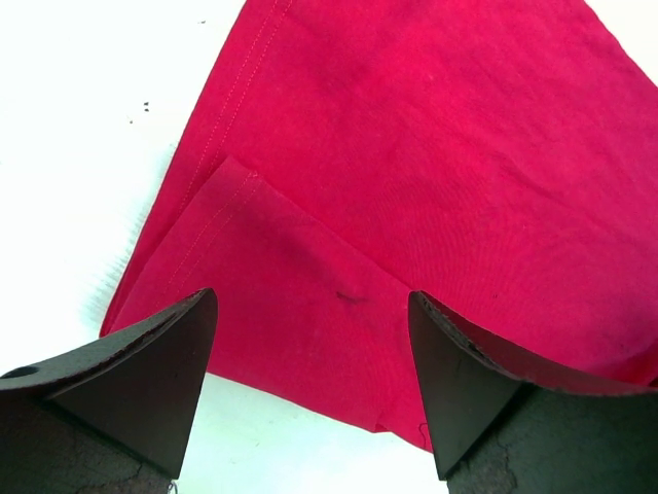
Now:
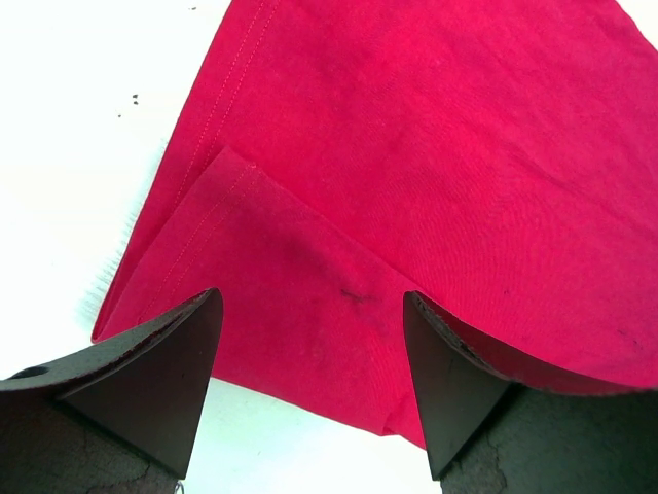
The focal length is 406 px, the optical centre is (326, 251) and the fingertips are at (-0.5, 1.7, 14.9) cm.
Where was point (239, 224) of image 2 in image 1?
[240, 230]
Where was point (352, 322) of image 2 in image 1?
[347, 323]
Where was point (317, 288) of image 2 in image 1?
[313, 291]
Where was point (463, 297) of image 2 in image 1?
[452, 300]
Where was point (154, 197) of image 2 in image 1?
[161, 202]
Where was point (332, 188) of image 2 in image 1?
[329, 196]
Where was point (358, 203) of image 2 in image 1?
[354, 210]
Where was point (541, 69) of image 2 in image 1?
[529, 84]
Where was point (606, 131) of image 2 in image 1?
[591, 144]
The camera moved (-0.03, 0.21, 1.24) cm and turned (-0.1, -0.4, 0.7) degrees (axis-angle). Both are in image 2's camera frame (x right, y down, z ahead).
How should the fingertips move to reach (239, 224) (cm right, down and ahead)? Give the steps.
Same point in image 1: (240, 230)
Lens distortion: small
Without the rotation = (240, 230) rotated by (0.1, 0.4, -0.7) degrees = (243, 230)
Shift in y = 230 − 224 = 6 px, too small to triangulate
Estimated depth ≈ 21.7 cm
Right of the camera = (x − centre x) × depth / focal length = (239 − 326) × 21.7 / 406 = -4.6 cm
Down from the camera = (y − centre y) × depth / focal length = (224 − 251) × 21.7 / 406 = -1.4 cm
Offset = (right, down, depth) − fingertips = (-4.6, -1.4, 21.7) − (-0.5, 1.7, 14.9) = (-4.1, -3.1, 6.8) cm
Would the fingertips close on that exact spot? no
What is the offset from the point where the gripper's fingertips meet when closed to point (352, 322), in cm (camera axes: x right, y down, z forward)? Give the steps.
Same point in image 1: (347, 323)
Lens distortion: small
Without the rotation = (347, 323) rotated by (0.1, 0.4, -0.7) degrees = (351, 322)
Shift in x = 351 − 352 = -1 px, too small to triangulate
Estimated depth ≈ 25.2 cm
Right of the camera = (x − centre x) × depth / focal length = (352 − 326) × 25.2 / 406 = 1.6 cm
Down from the camera = (y − centre y) × depth / focal length = (322 − 251) × 25.2 / 406 = 4.4 cm
Offset = (right, down, depth) − fingertips = (1.6, 4.4, 25.2) − (-0.5, 1.7, 14.9) = (2.1, 2.7, 10.3) cm
Would the fingertips close on that exact spot? no
